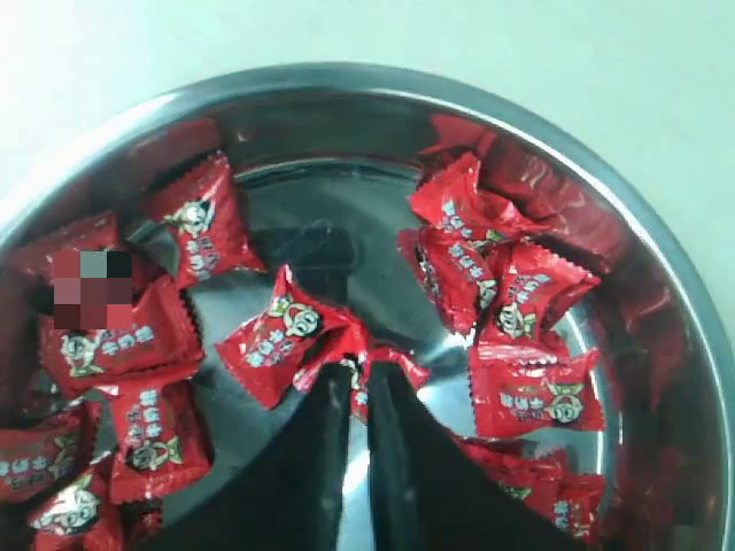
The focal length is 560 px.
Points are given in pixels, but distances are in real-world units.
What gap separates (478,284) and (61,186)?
118 mm

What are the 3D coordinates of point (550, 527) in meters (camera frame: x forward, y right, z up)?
(0.065, 0.021, -0.031)

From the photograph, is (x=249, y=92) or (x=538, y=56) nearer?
(x=249, y=92)

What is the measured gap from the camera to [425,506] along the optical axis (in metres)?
0.068

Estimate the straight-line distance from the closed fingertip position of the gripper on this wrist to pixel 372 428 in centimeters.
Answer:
1.2

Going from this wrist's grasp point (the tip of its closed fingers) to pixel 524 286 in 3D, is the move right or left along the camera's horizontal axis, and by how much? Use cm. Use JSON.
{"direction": "right", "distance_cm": 4.9}

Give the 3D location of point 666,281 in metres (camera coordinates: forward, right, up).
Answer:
(0.165, 0.087, -0.009)

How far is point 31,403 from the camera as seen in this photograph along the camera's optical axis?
0.169 m

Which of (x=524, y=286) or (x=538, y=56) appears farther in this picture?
(x=538, y=56)

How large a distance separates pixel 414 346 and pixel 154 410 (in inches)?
3.28

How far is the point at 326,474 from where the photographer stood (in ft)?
0.247

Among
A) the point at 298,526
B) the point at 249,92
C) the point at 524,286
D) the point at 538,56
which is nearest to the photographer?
the point at 298,526

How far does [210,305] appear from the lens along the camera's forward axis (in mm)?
185

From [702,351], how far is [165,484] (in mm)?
162

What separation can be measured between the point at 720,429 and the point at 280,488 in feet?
0.479

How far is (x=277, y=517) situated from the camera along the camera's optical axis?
0.211ft

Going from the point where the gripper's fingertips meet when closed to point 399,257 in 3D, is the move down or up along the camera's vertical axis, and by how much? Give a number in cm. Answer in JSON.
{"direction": "up", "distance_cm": 3.0}

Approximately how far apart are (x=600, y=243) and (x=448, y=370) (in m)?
0.064

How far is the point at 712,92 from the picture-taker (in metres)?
0.209

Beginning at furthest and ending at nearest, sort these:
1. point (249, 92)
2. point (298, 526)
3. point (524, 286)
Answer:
point (524, 286)
point (249, 92)
point (298, 526)

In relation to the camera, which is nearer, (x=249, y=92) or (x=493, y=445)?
(x=249, y=92)

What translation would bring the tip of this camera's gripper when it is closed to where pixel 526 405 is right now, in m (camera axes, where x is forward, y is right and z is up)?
(0.056, 0.050, -0.016)

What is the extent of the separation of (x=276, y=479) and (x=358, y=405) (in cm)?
10.5

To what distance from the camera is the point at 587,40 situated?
0.674 ft

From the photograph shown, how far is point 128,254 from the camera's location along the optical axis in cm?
16.6

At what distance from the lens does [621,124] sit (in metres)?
0.206

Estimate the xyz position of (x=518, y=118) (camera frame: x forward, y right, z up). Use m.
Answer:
(0.156, 0.042, 0.036)
